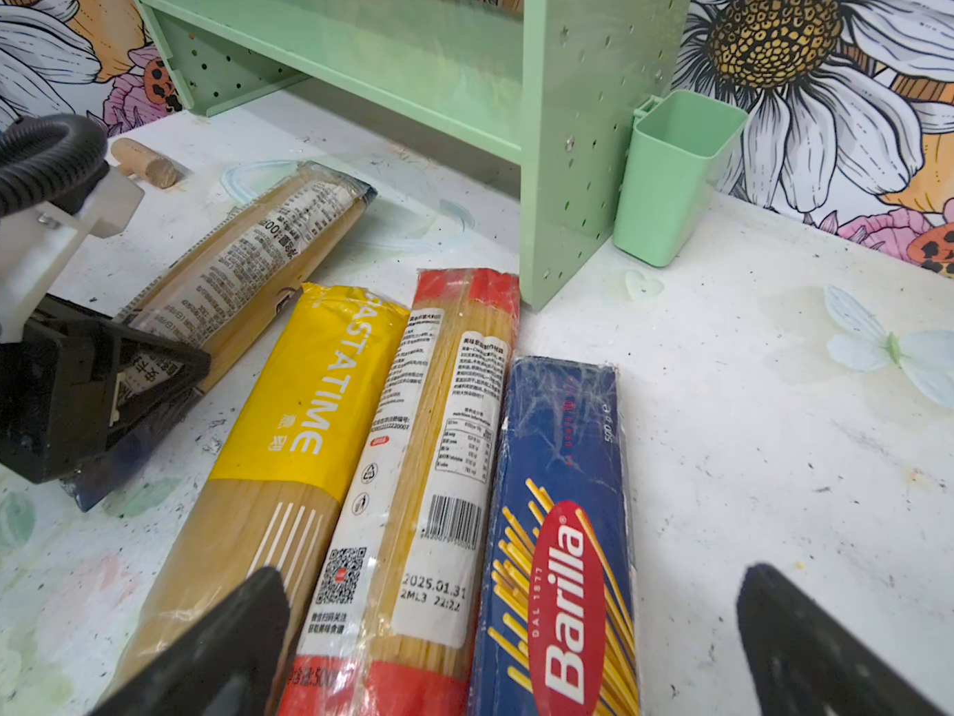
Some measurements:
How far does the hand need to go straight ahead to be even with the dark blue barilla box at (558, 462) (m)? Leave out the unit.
0.121
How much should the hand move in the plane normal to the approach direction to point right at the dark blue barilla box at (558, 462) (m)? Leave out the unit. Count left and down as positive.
-0.026, 0.078
